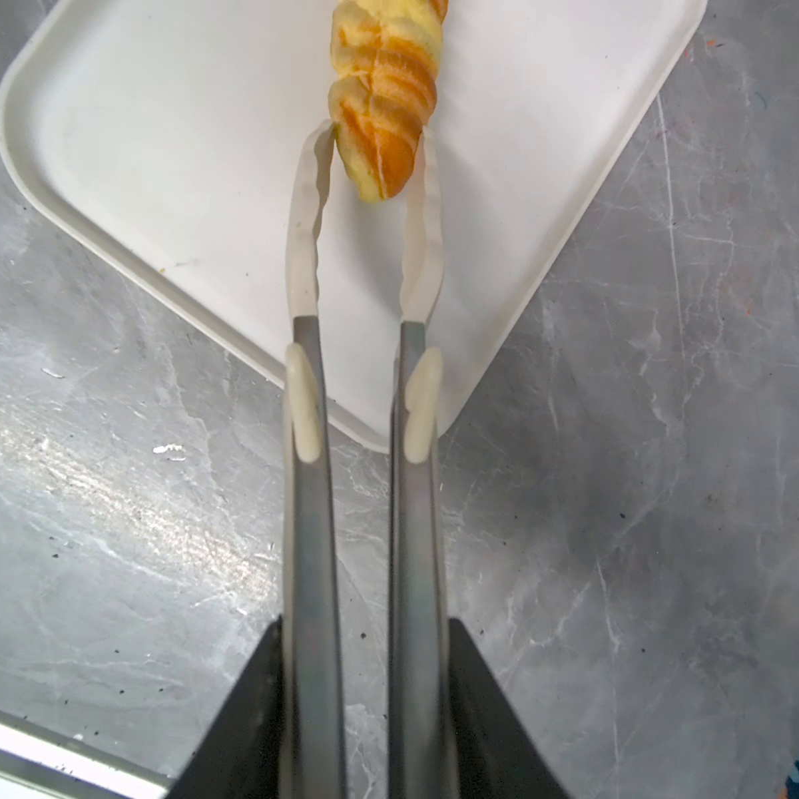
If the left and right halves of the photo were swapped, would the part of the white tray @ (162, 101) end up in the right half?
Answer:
yes
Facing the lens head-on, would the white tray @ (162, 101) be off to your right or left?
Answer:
right
